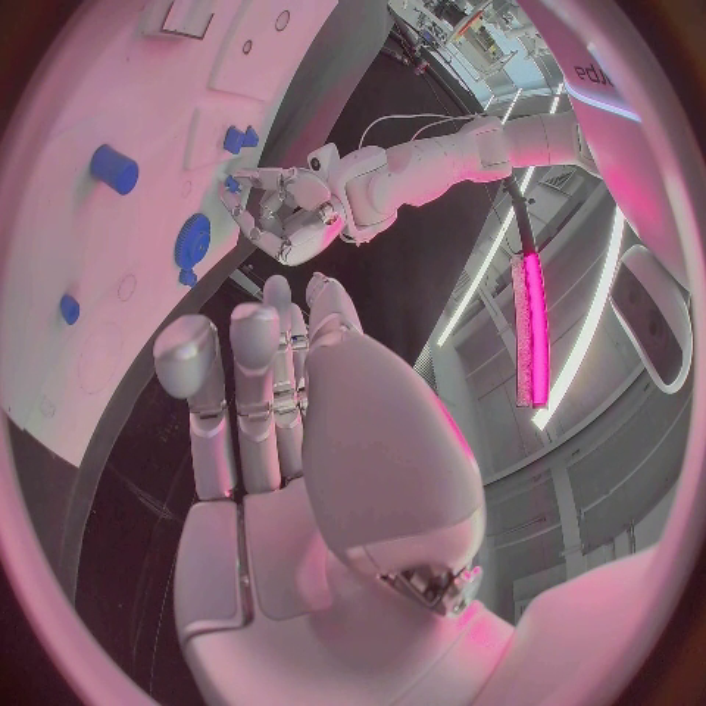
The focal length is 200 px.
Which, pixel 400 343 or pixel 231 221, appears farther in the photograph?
pixel 400 343

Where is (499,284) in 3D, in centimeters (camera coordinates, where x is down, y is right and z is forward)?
(-77.3, 219.5, 226.8)

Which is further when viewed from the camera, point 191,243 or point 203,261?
point 203,261

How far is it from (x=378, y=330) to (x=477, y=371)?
1.978 meters

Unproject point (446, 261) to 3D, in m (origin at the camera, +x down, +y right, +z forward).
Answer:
(-0.375, 0.519, 0.901)

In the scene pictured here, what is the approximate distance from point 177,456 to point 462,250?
57.10 inches

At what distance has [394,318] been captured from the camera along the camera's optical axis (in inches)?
41.52

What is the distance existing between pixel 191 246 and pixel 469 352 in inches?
117.43

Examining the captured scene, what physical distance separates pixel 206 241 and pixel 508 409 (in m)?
2.599

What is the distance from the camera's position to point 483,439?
1910mm

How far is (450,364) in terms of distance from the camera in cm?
226.6

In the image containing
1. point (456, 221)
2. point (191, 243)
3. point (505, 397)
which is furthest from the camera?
point (505, 397)

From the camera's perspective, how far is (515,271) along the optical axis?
43.4 cm

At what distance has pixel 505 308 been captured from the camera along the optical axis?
1.965 m

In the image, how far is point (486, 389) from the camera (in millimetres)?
2095

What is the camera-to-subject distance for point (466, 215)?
2.592ft

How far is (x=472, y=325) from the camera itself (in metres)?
2.492

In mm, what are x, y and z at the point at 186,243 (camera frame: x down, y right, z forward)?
(-105, -190, 179)

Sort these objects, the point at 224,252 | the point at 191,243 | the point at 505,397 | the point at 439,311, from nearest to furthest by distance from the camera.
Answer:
the point at 191,243, the point at 224,252, the point at 439,311, the point at 505,397

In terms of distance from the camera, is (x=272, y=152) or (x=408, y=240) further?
(x=408, y=240)

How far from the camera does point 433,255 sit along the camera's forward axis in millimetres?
885

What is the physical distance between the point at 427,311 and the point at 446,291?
0.451 feet

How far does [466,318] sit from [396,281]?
90.08 inches
